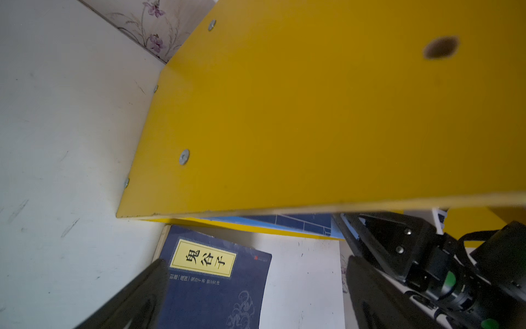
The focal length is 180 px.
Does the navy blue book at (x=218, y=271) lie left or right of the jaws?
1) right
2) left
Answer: 2
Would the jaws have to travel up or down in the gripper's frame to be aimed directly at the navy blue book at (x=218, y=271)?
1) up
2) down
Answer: 2
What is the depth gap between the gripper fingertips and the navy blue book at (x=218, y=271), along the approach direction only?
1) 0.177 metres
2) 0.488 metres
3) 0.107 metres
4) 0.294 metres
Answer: 3
